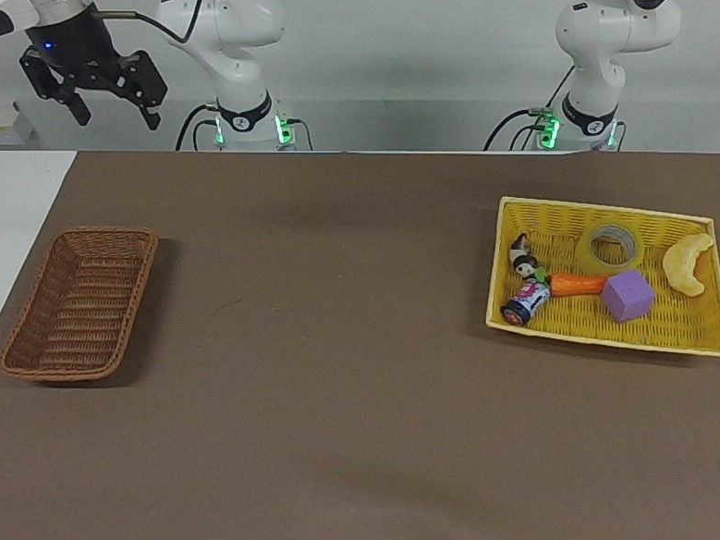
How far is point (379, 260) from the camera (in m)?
1.08
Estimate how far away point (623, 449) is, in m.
0.87
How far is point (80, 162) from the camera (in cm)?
121.9
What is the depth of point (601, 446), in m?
0.87
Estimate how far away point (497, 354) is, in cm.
96.4
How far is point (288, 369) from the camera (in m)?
0.94
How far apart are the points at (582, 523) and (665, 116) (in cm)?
161.0
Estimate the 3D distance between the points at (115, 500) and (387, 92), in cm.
143.8
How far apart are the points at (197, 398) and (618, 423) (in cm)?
67.2
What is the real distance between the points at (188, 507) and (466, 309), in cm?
53.7
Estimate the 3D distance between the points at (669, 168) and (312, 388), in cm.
87.6
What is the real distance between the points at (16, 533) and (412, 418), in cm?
58.0
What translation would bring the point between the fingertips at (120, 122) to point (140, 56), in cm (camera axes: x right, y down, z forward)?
6.4, -5.4, -8.2
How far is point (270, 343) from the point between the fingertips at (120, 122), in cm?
42.8
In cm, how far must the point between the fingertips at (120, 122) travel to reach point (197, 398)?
44.2
